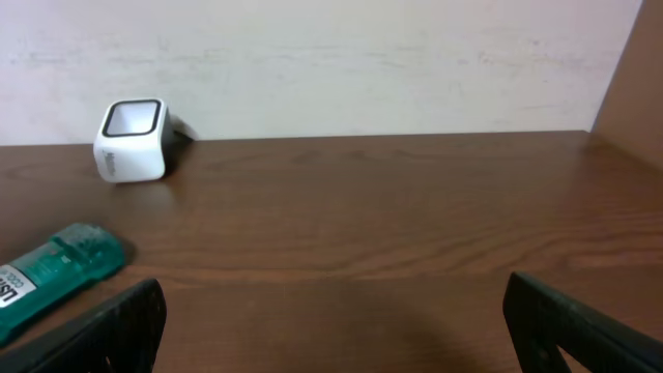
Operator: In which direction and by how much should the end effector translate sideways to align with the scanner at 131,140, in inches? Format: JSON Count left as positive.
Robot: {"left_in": 10.5}
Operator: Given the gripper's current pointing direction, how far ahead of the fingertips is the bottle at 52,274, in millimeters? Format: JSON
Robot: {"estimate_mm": 152}
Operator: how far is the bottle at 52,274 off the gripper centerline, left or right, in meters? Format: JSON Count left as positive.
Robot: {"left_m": 0.236}
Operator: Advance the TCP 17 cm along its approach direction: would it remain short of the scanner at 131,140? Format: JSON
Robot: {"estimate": true}
